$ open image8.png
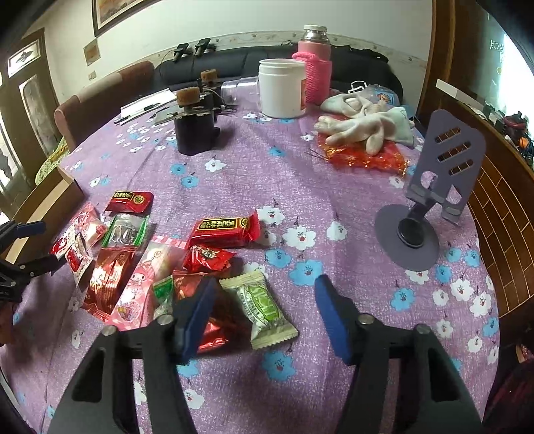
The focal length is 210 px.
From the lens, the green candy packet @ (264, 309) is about 11.9 centimetres away.
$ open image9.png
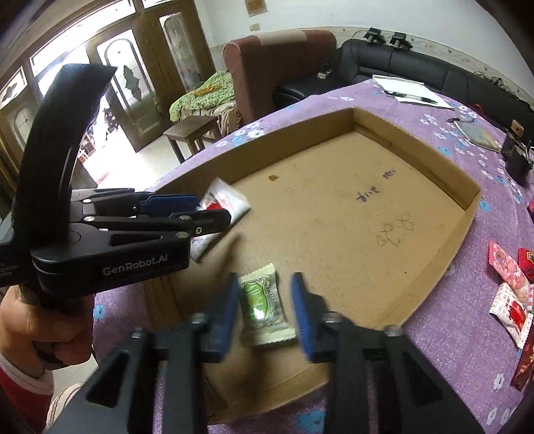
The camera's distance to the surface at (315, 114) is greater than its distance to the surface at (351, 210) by 12.2 centimetres.
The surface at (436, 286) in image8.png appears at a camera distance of 13.5 centimetres.
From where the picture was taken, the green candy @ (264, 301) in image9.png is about 11.6 centimetres away.
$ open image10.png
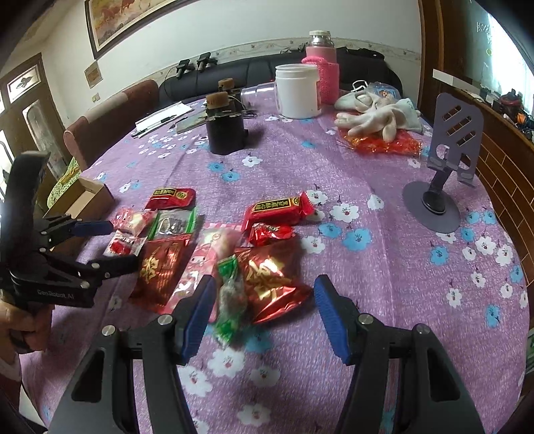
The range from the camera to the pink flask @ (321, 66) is 32.3 centimetres.
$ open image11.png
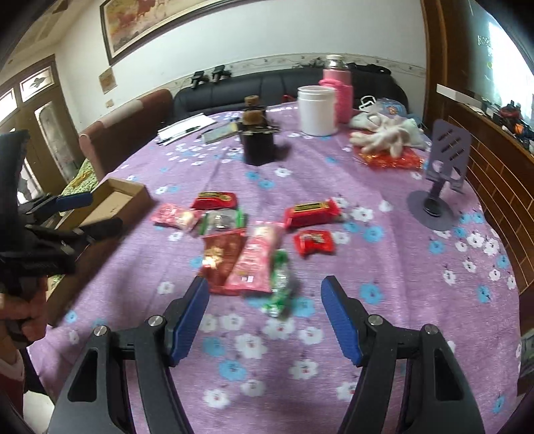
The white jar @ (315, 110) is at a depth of 37.1 centimetres.
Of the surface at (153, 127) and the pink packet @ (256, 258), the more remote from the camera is the surface at (153, 127).
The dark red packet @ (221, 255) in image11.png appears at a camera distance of 20.0 centimetres.
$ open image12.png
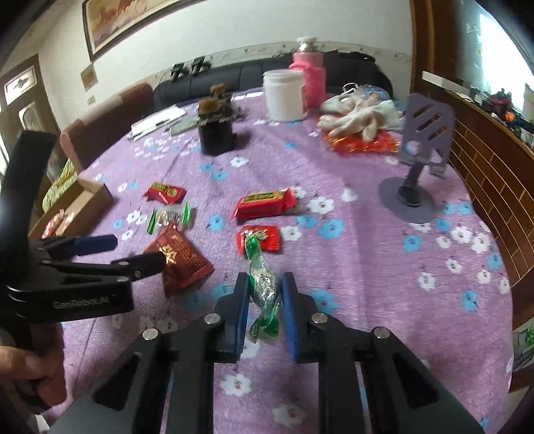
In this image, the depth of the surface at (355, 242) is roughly 16.3 centimetres.
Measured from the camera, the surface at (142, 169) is 33.5 centimetres away.
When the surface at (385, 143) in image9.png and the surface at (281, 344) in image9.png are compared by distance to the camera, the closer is the surface at (281, 344) in image9.png.
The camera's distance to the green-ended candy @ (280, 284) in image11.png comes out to 17.1 centimetres.
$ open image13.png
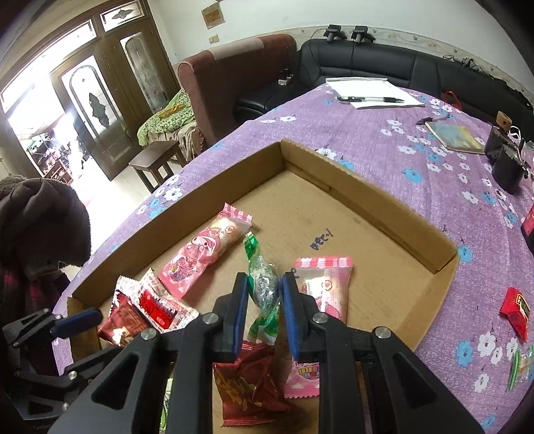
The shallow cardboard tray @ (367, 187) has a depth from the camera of 14.7 centimetres.
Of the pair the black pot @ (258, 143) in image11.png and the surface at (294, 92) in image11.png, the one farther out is the surface at (294, 92) in image11.png.
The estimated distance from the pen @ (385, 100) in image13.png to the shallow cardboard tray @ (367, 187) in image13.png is 32.9 centimetres.
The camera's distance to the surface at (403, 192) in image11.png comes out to 25.0 centimetres.
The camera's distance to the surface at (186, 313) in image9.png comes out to 14.3 centimetres.
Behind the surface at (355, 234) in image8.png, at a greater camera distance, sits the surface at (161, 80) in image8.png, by 98.7 centimetres.
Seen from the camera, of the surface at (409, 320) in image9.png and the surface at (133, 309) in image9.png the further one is the surface at (133, 309) in image9.png.
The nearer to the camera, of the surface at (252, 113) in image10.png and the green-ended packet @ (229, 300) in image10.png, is the green-ended packet @ (229, 300) in image10.png.
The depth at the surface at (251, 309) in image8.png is 11.9 centimetres.
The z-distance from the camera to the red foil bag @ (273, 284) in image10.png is 13.4 centimetres.
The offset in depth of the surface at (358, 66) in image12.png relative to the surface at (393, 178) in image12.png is 73.9 centimetres.
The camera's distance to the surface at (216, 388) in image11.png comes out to 12.3 centimetres.
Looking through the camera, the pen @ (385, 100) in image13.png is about 31.3 centimetres away.
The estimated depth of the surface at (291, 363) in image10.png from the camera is 11.1 centimetres.
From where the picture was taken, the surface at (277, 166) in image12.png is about 26.9 centimetres away.
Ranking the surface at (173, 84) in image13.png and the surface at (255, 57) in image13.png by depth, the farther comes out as the surface at (173, 84) in image13.png.
